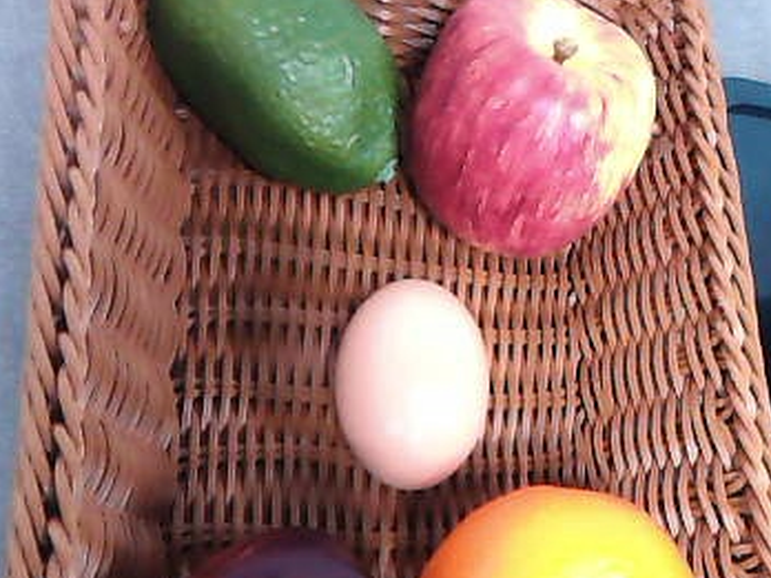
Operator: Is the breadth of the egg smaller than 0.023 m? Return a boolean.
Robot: false
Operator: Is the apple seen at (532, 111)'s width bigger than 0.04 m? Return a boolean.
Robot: true
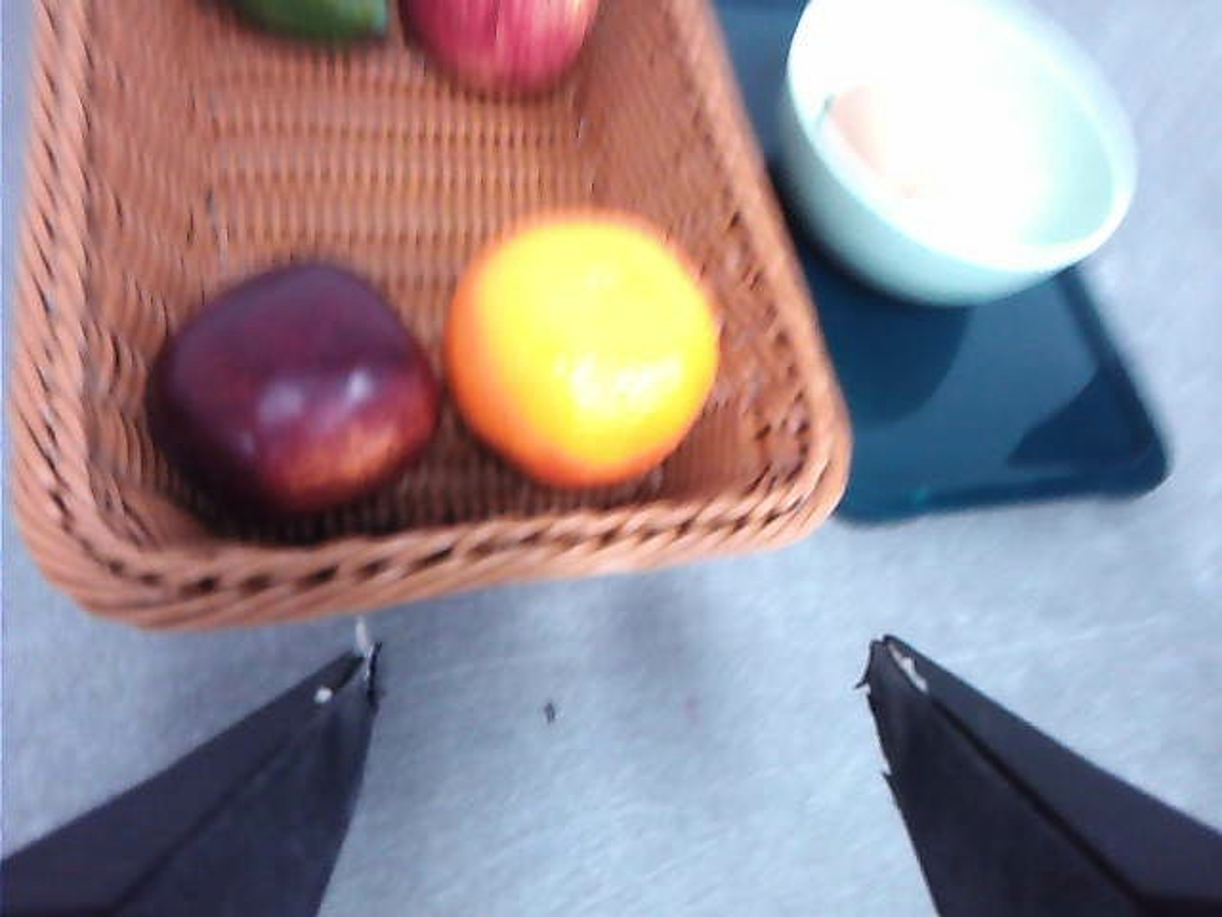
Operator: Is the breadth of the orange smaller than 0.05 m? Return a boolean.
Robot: false
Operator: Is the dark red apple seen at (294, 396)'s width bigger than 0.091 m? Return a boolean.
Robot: false
